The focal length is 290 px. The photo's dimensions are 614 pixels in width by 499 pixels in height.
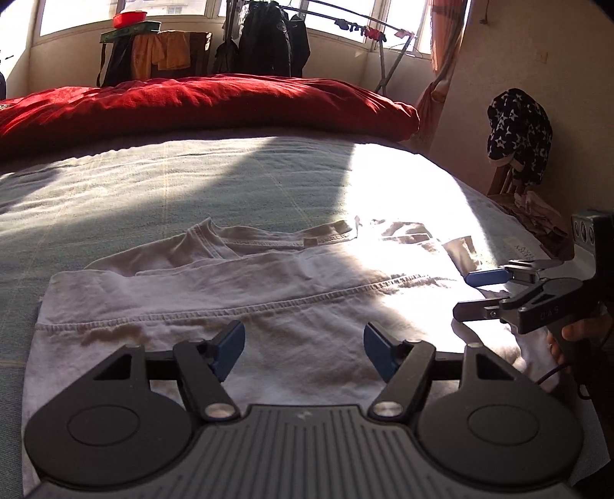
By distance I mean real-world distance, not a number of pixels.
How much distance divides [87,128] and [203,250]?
54.7 cm

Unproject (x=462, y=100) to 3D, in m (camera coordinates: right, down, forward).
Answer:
(1.041, -1.036, 1.446)

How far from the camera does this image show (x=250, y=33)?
1.271 m

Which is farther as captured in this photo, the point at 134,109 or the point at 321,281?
the point at 134,109

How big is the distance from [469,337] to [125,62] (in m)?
1.948

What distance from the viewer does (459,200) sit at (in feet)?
1.764

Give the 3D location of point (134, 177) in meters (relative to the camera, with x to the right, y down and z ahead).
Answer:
(-0.256, -0.124, 0.367)

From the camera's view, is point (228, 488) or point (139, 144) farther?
point (139, 144)

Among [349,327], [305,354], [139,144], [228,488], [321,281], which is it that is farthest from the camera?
[139,144]

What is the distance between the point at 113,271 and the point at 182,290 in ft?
0.231

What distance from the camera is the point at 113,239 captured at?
24.1cm

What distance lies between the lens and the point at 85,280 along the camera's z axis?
194mm

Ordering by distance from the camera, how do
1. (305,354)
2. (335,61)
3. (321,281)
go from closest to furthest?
(305,354) → (321,281) → (335,61)

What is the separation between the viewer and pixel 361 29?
191.7 cm

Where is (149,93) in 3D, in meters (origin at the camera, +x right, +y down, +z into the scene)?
(-0.375, -0.404, 0.540)

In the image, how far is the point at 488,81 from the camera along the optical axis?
4.045 ft

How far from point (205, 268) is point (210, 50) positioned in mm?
2114

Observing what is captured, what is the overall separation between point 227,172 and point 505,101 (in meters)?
1.262

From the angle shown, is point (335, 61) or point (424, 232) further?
point (335, 61)

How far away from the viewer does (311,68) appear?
2.172 metres

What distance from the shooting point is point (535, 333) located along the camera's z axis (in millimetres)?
234

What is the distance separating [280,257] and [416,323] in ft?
0.449

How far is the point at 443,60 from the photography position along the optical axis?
57.11 inches
